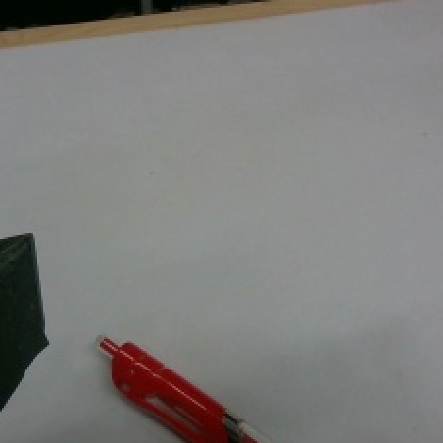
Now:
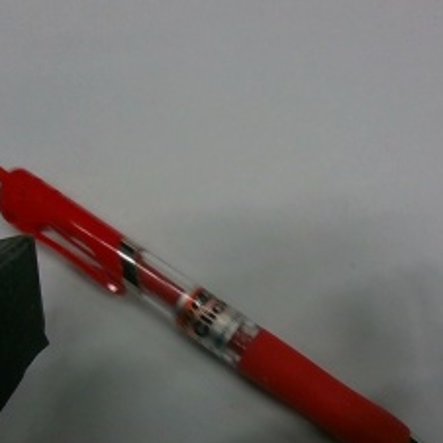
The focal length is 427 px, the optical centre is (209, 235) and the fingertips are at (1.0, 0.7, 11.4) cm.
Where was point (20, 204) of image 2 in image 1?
[131, 376]
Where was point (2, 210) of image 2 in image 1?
[114, 381]
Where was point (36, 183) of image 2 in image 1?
[143, 356]
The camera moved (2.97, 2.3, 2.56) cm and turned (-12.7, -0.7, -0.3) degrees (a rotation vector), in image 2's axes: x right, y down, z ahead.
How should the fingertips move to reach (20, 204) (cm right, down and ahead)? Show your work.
Match in image 1: (131, 376)
Lens distortion: small
Without the rotation = (131, 376) rotated by (12.7, 0.7, 0.3) degrees = (139, 276)
Shift in x = 139 - 20 = 119 px
Pixels from centre = 139 - 209 = -70 px
Depth = (focal length * move right - pixels from centre * move ahead) / shift = (427 * 2.97 - (-70) * 2.56) / 119 = (1268.19 - (-179.2)) / 119 = 1447.39 / 119 = 12.2 cm
Right of the camera = (x - centre x) * depth / focal length = (20 - 209) * 12.2 / 427 = -5.4 cm
Down from the camera = (y - centre y) * depth / focal length = (204 - 235) * 12.2 / 427 = -0.9 cm
Offset = (right, down, depth) - fingertips = (-5.4, -0.9, 12.2) - (1.0, 0.7, 11.4) = (-6.4, -1.6, 0.8) cm
Is that point where the fingertips would close? no
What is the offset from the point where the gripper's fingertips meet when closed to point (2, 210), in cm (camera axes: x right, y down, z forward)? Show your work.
Match in image 1: (114, 381)
Lens distortion: small
Without the rotation = (114, 381) rotated by (12.7, 0.7, 0.3) degrees = (123, 281)
Shift in x = 123 - 2 = 121 px
Pixels from centre = 123 - 209 = -86 px
Depth = (focal length * move right - pixels from centre * move ahead) / shift = (427 * 2.97 - (-86) * 2.56) / 121 = (1268.19 - (-220.16)) / 121 = 1488.35 / 121 = 12.3 cm
Right of the camera = (x - centre x) * depth / focal length = (2 - 209) * 12.3 / 427 = -6.0 cm
Down from the camera = (y - centre y) * depth / focal length = (210 - 235) * 12.3 / 427 = -0.7 cm
Offset = (right, down, depth) - fingertips = (-6.0, -0.7, 12.3) - (1.0, 0.7, 11.4) = (-7.0, -1.4, 0.9) cm
Is that point where the fingertips would close? no
